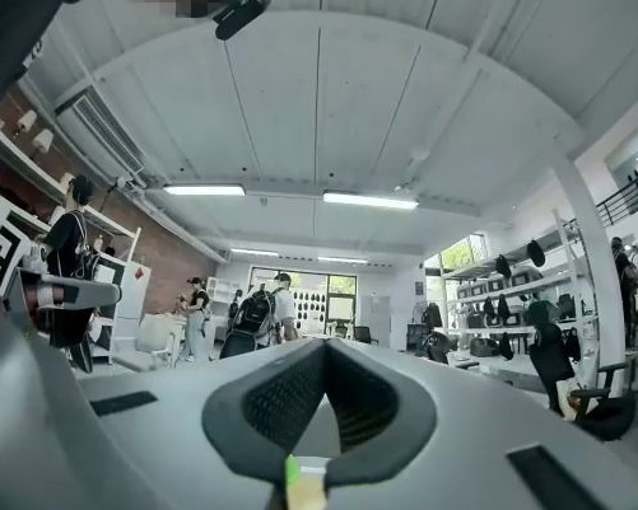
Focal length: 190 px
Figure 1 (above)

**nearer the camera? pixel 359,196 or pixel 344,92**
Pixel 344,92

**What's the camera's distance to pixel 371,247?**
4.41 m

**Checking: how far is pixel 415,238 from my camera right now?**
3.95 m

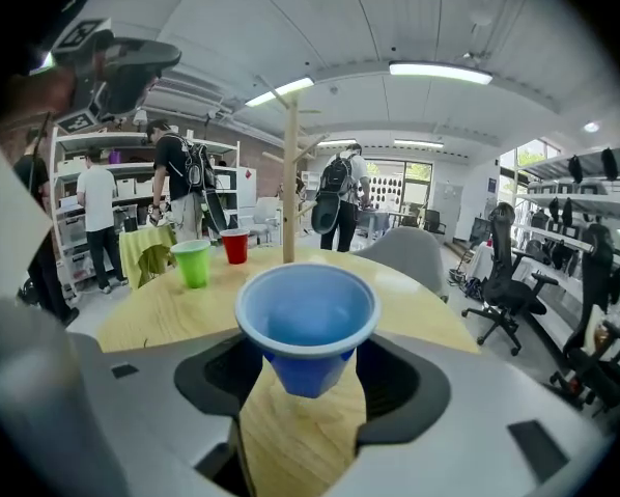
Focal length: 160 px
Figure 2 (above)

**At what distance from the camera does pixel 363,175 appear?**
1.61 m

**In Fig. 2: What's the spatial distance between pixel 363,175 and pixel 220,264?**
1.71 m

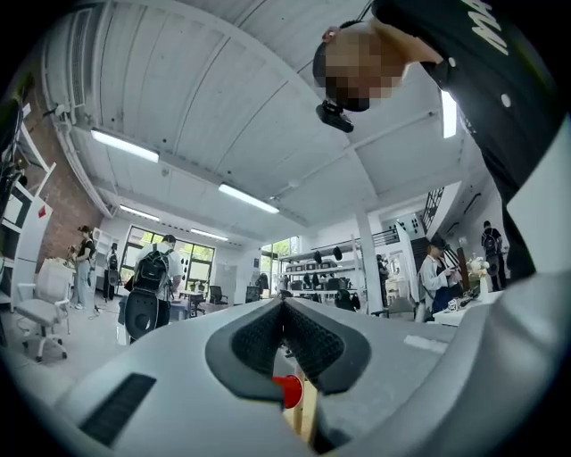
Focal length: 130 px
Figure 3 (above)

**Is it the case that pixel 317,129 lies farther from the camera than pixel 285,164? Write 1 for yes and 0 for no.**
0

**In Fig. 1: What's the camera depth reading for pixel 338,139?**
1.83 m

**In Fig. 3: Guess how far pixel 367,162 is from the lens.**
1.89 m

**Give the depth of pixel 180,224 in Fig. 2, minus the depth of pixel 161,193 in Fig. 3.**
-1.31 m

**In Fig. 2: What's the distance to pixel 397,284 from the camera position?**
0.31 m

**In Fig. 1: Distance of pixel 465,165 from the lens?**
1.85 m

